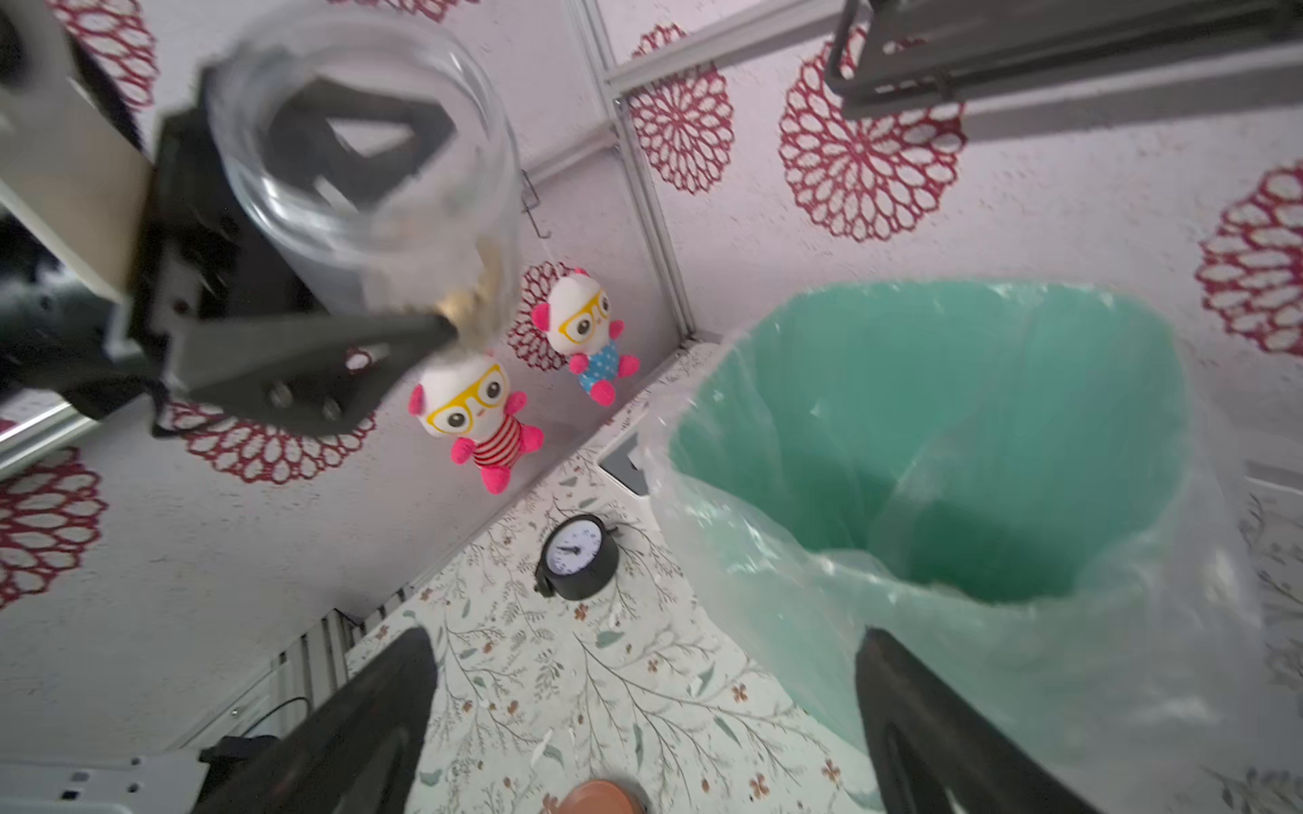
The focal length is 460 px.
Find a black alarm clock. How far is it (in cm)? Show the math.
Pixel: (581, 552)
Opposite edges: (542, 551), (617, 562)
Apparent size = √((617 − 542)² + (562 − 551)²) = 76 px
Actual size ≈ 9.4 cm
Distance from the camera = focal length × actual size ÷ apparent size = 460 × 9.4 ÷ 76 = 56.9 cm
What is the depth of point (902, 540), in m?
0.379
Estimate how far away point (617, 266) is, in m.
0.813
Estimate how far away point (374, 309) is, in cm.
15.4
